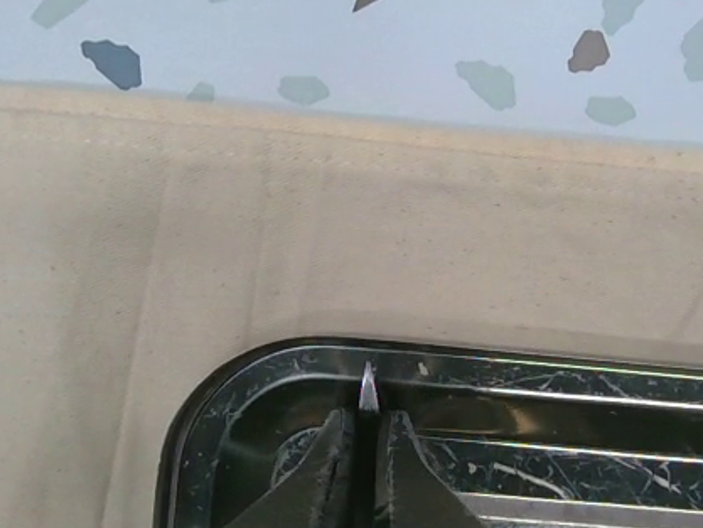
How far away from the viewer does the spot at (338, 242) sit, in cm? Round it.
I'd say 15 centimetres.
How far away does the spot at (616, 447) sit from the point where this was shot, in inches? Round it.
Depth: 6 inches.
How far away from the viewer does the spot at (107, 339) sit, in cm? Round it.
Its depth is about 15 centimetres.
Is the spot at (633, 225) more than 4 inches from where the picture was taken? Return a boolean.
true
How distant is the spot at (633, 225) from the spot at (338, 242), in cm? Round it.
Close to 7 centimetres.
